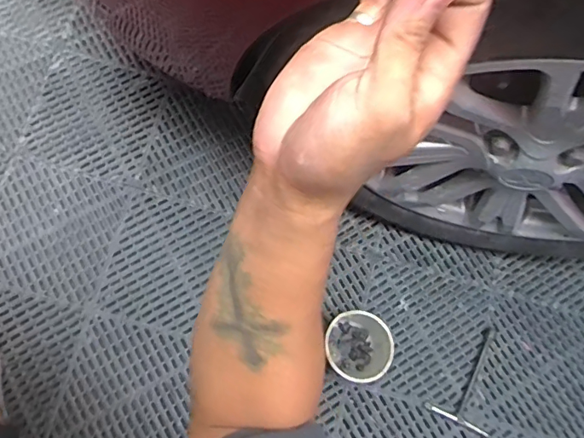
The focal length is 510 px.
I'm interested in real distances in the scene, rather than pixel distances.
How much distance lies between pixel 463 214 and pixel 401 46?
555 millimetres

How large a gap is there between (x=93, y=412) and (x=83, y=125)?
1.489 feet

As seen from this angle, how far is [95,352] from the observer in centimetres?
76.5

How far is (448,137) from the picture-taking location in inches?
22.06

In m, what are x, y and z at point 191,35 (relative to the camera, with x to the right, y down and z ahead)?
(-0.155, -0.283, 0.785)

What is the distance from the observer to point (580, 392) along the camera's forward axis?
82.9 centimetres

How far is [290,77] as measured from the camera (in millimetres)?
287

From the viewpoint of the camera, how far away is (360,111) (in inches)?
9.18

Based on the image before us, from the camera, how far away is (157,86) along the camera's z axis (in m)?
0.862

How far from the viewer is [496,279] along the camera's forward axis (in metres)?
0.854

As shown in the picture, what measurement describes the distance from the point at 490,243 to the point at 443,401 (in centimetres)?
25.9

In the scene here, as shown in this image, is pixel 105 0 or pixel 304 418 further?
pixel 105 0

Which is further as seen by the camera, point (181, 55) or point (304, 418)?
point (181, 55)

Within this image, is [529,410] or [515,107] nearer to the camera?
[515,107]

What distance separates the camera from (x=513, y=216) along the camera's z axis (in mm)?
700

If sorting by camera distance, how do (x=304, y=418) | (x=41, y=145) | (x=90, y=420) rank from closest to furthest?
1. (x=304, y=418)
2. (x=90, y=420)
3. (x=41, y=145)

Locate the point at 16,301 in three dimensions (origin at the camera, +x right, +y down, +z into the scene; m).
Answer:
(-0.423, 0.126, 0.772)

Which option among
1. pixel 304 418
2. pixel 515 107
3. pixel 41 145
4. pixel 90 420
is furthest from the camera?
pixel 41 145

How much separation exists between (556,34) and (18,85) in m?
0.816

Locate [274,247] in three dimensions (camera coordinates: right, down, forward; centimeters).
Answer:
(-1.1, 1.7, 30.0)

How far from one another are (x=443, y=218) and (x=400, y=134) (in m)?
0.535

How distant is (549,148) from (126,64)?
0.673 meters

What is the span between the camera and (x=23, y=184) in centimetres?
80.9
